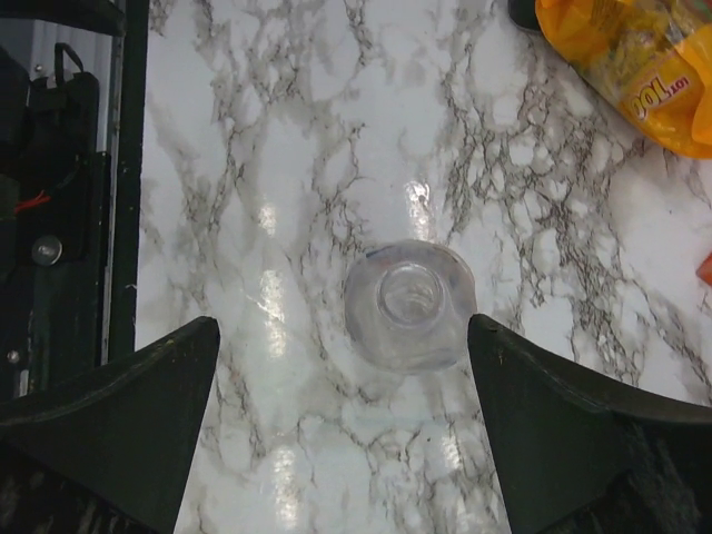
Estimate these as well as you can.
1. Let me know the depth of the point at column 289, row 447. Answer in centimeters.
35.7
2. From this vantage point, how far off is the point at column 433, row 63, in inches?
16.3
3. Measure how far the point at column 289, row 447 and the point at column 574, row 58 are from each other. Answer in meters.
0.416
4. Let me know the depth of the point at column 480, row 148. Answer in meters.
0.393
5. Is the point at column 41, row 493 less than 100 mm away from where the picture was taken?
yes
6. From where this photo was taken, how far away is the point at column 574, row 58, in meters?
0.383
